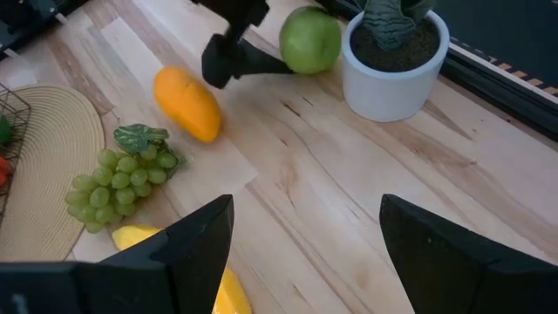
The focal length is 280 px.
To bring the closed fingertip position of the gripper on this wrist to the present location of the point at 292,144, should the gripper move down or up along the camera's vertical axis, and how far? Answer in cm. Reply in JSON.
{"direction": "up", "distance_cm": 3.5}

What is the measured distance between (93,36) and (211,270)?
0.569 m

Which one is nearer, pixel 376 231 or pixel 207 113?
pixel 376 231

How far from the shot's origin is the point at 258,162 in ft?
1.046

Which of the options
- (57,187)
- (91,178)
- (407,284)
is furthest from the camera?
(57,187)

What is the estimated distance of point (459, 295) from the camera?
0.214ft

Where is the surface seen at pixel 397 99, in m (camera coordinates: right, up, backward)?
(0.109, 0.056, -0.267)

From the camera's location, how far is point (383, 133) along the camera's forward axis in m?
0.302

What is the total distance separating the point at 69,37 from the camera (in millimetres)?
505

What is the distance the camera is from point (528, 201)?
0.811 ft

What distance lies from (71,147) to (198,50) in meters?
0.224

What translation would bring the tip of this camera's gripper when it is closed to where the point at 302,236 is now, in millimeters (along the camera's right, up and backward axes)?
(10, -57, -166)

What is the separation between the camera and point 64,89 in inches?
17.41

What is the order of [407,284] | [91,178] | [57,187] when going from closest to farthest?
[407,284] < [91,178] < [57,187]

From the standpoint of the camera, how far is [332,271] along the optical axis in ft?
0.842

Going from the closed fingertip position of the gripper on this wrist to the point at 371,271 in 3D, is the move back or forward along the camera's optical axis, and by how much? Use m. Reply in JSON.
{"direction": "forward", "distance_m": 0.141}

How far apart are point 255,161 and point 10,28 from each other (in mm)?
545

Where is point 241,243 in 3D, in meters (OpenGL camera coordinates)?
(-0.040, -0.085, -0.285)

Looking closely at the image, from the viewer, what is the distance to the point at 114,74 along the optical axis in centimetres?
43.5

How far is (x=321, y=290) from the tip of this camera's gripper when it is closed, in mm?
175

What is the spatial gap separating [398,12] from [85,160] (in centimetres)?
40.0

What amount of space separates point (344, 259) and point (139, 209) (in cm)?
23.3

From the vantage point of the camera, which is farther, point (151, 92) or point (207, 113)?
point (151, 92)

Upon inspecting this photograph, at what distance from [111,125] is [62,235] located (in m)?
0.151

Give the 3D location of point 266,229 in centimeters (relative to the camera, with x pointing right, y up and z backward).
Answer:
(-1.6, -7.1, -28.6)

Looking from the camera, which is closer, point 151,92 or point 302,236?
point 302,236

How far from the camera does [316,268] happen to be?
26.0cm
